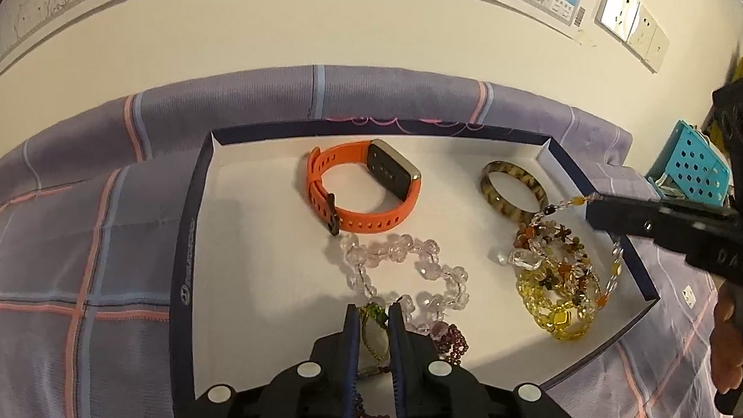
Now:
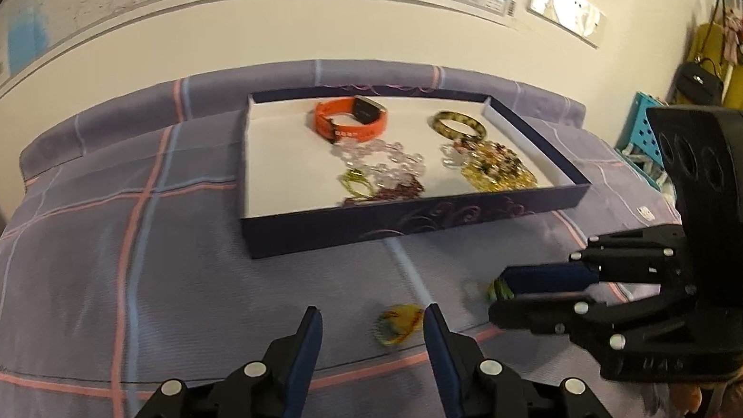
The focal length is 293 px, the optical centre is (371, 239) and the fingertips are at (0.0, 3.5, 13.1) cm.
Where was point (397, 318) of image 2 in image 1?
out of view
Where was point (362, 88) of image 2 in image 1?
[383, 123]
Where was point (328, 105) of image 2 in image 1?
[331, 153]
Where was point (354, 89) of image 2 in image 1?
[371, 124]
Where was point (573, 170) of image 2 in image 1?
[644, 275]
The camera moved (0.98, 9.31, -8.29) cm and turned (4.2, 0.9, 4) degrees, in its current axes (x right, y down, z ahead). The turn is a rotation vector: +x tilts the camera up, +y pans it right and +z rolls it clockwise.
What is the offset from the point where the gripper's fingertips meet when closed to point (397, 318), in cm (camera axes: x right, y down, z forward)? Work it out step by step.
Same point in image 1: out of view, so can't triangulate
Depth by eye ≈ 13.5 cm
Right of the camera = (x − centre x) × depth ÷ focal length = (397 − 371) × 13.5 ÷ 293 = 1.2 cm
Down from the camera = (y − centre y) × depth ÷ focal length = (318 − 239) × 13.5 ÷ 293 = 3.6 cm
Offset = (right, down, depth) − fingertips = (1.2, 3.6, 13.5) − (0.0, 3.5, 13.1) = (1.2, 0.1, 0.4) cm
Would the fingertips close on that exact spot? yes
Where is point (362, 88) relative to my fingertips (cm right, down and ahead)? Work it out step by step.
Same point in image 1: (383, 123)
Lens distortion: too large to triangulate
Depth by eye ≈ 28.0 cm
Right of the camera ≈ -1.0 cm
Down from the camera ≈ -15.8 cm
Offset = (right, down, depth) − fingertips = (-1.0, -15.8, 28.0) − (0.0, 3.5, 13.1) = (-1.0, -19.3, 14.9) cm
Would the fingertips close on that exact spot? no
